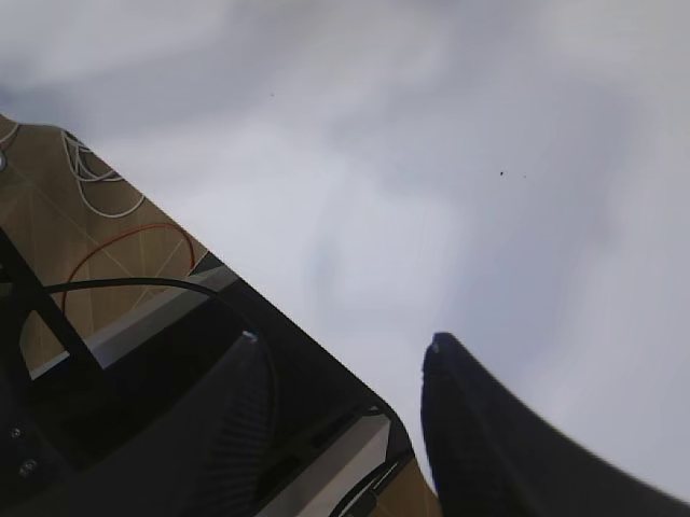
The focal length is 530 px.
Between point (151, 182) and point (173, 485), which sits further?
point (151, 182)

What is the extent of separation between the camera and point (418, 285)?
336mm

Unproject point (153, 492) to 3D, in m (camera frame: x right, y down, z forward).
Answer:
(-0.023, 0.030, 0.064)

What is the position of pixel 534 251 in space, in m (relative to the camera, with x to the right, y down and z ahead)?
(0.113, 0.008, 0.320)

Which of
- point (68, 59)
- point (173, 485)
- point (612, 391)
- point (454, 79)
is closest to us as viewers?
point (173, 485)

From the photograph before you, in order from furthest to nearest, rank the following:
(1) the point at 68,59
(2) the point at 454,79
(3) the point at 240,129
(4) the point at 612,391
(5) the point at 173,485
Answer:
(1) the point at 68,59, (3) the point at 240,129, (2) the point at 454,79, (4) the point at 612,391, (5) the point at 173,485

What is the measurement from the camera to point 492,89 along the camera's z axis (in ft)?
1.08

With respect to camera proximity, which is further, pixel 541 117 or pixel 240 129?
pixel 240 129

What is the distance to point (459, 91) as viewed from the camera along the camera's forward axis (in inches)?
13.20

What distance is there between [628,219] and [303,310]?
0.676ft

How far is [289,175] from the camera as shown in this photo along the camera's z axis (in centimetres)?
36.0

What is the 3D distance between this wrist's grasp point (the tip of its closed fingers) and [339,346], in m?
0.23

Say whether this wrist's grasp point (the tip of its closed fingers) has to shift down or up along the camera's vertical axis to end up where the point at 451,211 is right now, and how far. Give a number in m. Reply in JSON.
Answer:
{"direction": "up", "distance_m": 0.042}

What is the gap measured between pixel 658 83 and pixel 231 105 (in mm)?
269

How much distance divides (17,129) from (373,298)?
4.623ft

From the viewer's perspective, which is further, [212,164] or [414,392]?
[212,164]

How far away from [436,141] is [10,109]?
0.34 metres

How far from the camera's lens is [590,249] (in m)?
0.31

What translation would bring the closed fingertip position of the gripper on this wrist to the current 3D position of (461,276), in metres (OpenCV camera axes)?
(0.073, -0.002, 0.209)

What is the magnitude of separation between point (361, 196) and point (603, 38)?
0.17 m

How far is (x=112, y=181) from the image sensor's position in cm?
131.2

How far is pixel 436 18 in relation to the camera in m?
0.34

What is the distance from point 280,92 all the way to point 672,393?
0.993 ft

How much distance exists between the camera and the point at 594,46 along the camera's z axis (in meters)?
0.32

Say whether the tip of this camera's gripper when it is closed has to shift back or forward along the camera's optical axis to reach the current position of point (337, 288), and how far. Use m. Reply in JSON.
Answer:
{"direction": "forward", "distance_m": 0.228}

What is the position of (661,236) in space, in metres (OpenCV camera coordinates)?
(0.179, -0.001, 0.304)

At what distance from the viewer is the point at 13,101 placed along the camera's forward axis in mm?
423
